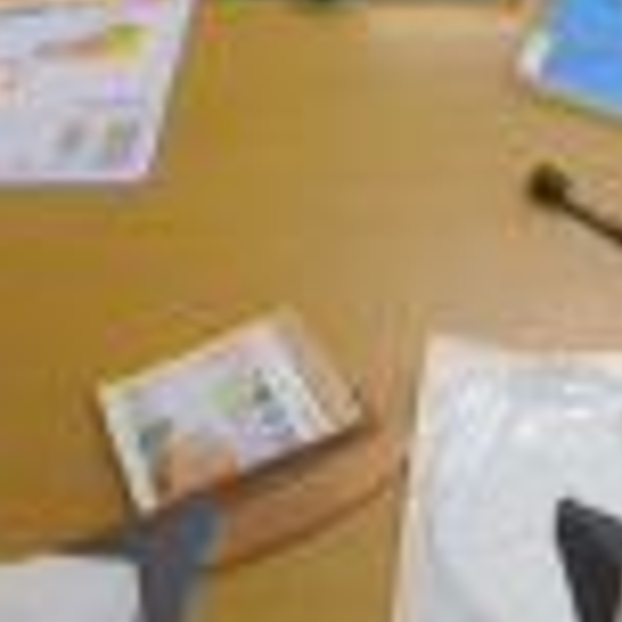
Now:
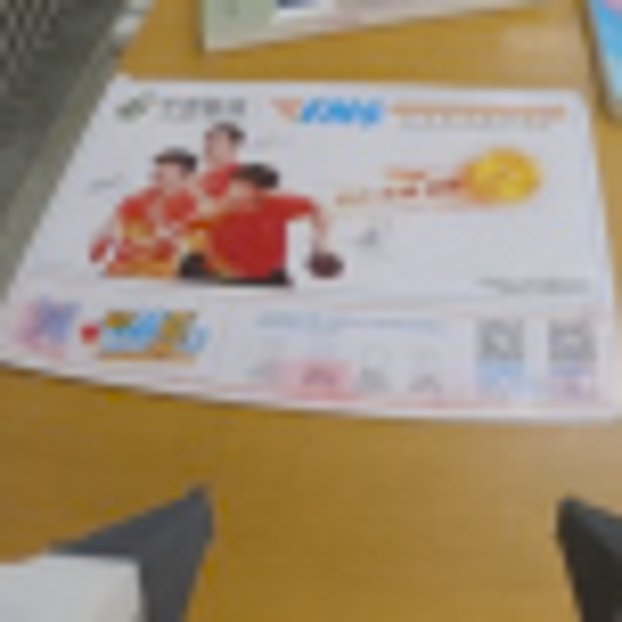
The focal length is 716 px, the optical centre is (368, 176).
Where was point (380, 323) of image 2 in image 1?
[3, 130]
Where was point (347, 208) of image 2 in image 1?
[6, 67]
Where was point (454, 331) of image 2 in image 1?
[47, 131]
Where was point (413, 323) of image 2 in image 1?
[23, 129]
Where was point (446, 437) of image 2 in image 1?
[22, 193]
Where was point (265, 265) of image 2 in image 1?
out of view
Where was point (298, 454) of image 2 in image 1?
out of view
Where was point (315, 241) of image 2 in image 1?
out of view
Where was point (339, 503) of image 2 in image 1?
out of view
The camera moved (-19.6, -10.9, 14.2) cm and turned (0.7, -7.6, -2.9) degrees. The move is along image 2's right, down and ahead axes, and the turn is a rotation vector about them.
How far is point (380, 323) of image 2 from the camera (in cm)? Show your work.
Match in image 1: (3, 130)
Lens distortion: too large to triangulate
Depth by eye ≈ 34.2 cm
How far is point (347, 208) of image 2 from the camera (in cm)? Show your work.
Match in image 1: (6, 67)
Lens distortion: too large to triangulate
Depth by eye ≈ 39.4 cm
